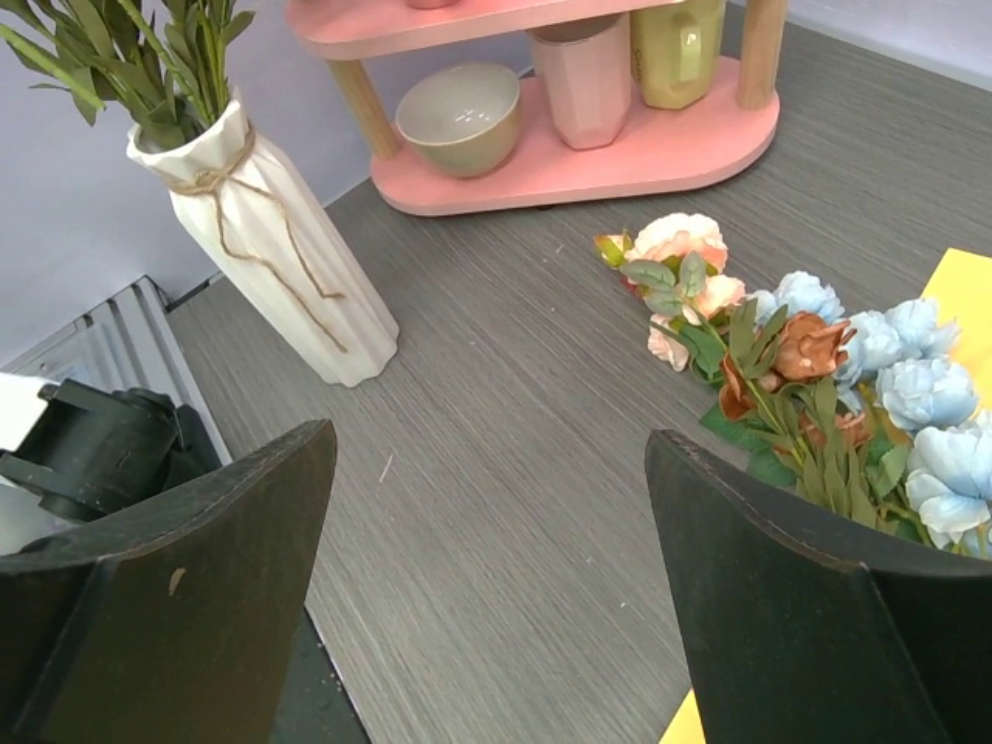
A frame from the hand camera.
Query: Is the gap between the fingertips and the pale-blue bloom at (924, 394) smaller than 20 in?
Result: yes
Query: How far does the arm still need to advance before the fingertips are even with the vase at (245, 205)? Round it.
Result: around 9 in
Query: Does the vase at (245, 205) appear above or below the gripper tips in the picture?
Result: above
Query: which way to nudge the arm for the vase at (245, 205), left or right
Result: left
